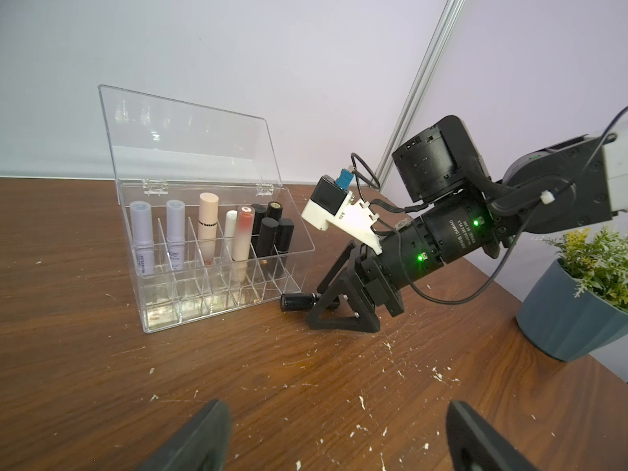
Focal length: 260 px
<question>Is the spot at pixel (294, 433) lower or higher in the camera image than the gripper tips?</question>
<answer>Lower</answer>
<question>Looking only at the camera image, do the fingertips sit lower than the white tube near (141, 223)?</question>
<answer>Yes</answer>
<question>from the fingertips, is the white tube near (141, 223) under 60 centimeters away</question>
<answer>Yes</answer>
